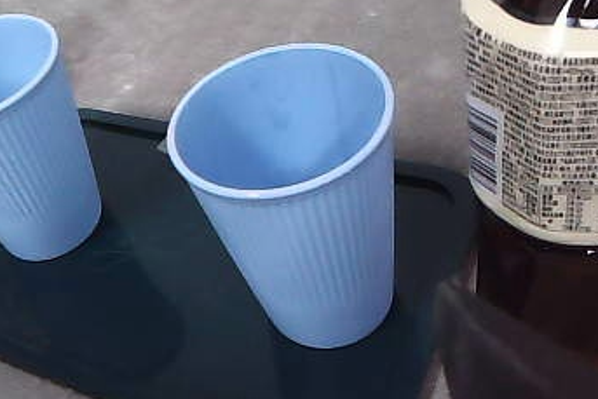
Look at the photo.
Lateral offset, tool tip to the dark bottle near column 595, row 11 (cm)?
right 9.1
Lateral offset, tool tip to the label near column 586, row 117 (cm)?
right 9.4
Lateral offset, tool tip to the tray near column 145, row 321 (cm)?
left 2.7
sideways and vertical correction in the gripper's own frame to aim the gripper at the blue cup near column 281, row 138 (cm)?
right 3.3, then down 5.5
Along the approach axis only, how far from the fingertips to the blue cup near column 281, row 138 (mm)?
205
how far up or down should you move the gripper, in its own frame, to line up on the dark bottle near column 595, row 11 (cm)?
up 3.0
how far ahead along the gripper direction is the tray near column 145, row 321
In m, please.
0.201
